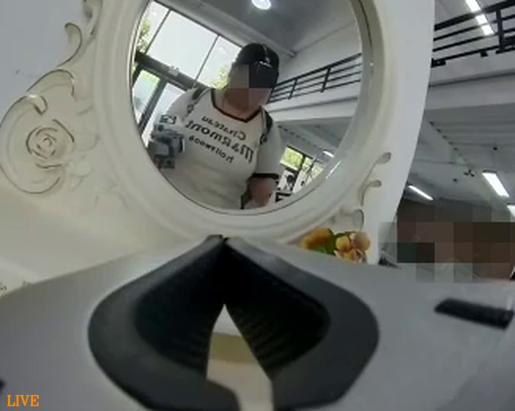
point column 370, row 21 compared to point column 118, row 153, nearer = point column 118, row 153
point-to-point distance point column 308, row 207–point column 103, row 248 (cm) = 33
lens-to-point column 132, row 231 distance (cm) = 31
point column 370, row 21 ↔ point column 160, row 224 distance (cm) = 55
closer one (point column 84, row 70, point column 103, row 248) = point column 84, row 70
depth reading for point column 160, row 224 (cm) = 32
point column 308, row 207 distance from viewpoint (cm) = 42
